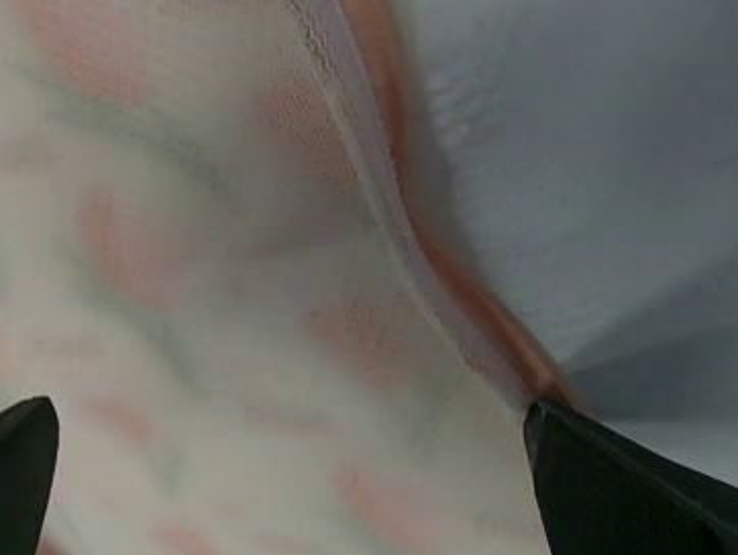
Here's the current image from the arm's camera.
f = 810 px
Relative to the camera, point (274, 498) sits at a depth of 0.20 m.
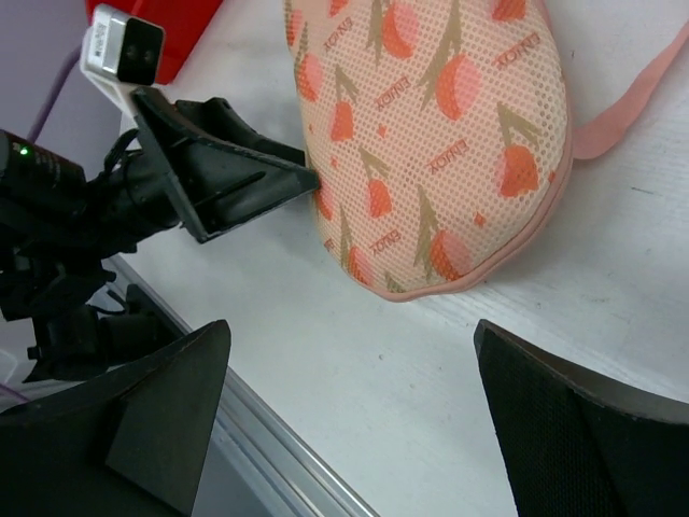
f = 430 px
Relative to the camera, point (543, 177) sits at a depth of 0.18 m.
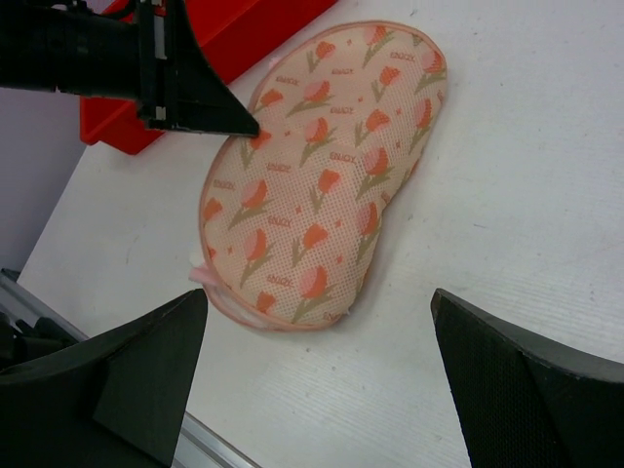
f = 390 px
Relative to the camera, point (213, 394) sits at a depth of 0.40 m.
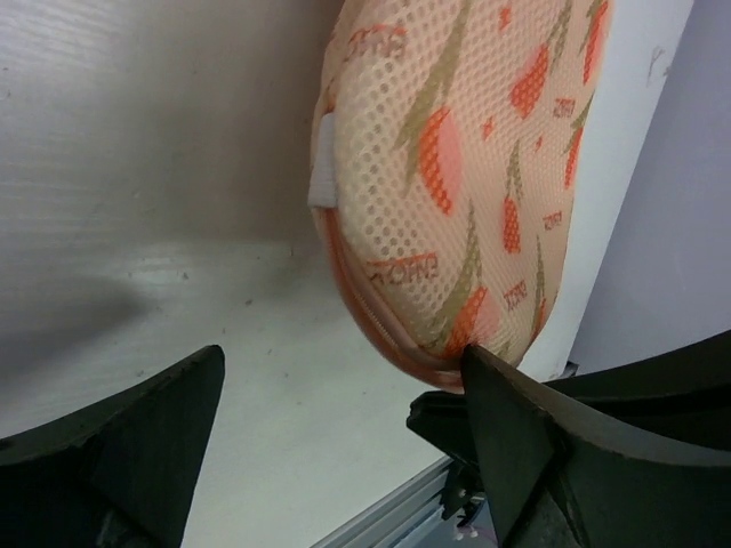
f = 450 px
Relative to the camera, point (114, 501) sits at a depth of 0.08 m.
